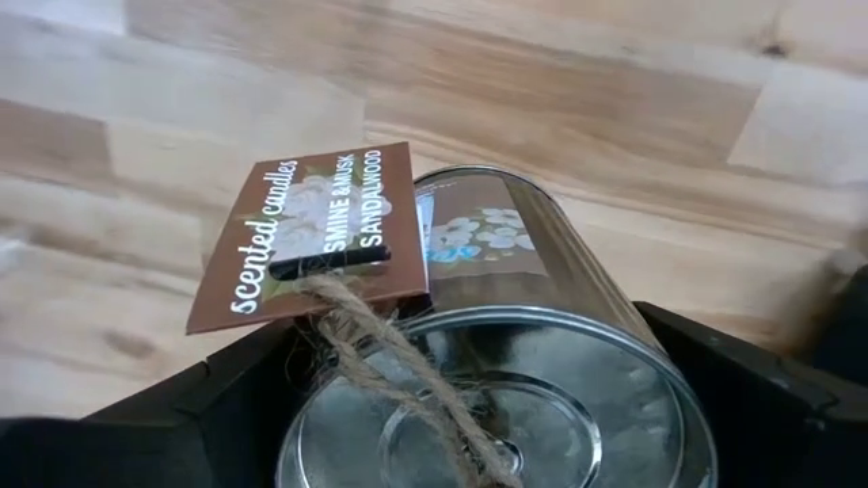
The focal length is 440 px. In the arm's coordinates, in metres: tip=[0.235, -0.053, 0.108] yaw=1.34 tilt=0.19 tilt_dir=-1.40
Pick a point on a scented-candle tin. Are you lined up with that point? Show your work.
Scented-candle tin: pixel (516, 380)
Going straight down, the gripper lands at: (485, 319)
Offset right in the picture ~ 0.008 m
Offset up in the picture ~ 0.010 m (measured in the arm's xy plane; from this camera angle, the point appears below the landing spot)
Picture right, in the arm's axes = (cos(yaw), sin(yaw)) = (cos(1.34), sin(1.34)) = (0.229, 0.973)
Picture up, in the arm's axes = (-sin(yaw), cos(yaw)) = (-0.973, 0.229)
Move = offset right * picture right + offset up * picture up = 0.008 * (0.229, 0.973) + 0.010 * (-0.973, 0.229) = (-0.008, 0.010) m
Goal = tip + move = (0.235, -0.053) + (-0.008, 0.010) = (0.227, -0.043) m
Length of the move = sqrt((-0.008)**2 + 0.010**2) = 0.013 m
Lined up (within 0.02 m)? 0.013 < 0.02, so yes
